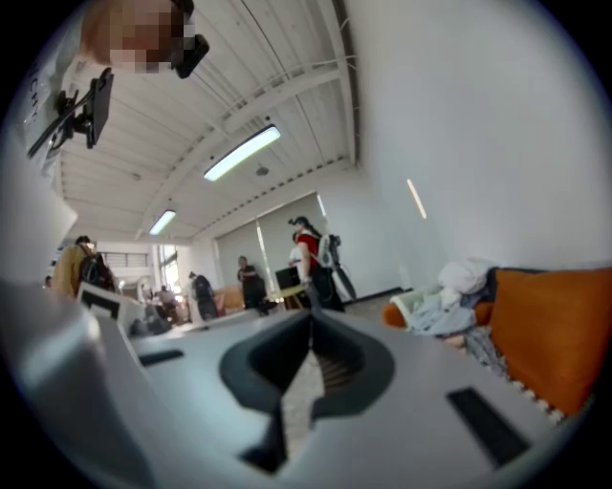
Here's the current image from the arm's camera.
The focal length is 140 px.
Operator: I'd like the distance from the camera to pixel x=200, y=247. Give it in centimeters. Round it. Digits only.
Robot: 367
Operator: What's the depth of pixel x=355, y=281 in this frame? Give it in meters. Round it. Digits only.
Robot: 2.49
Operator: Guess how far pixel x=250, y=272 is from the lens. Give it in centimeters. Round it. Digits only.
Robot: 302
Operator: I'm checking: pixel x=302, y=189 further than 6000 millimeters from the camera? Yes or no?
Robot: no
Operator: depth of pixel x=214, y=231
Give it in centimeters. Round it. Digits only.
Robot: 357
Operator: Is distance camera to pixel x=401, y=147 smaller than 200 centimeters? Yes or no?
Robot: yes
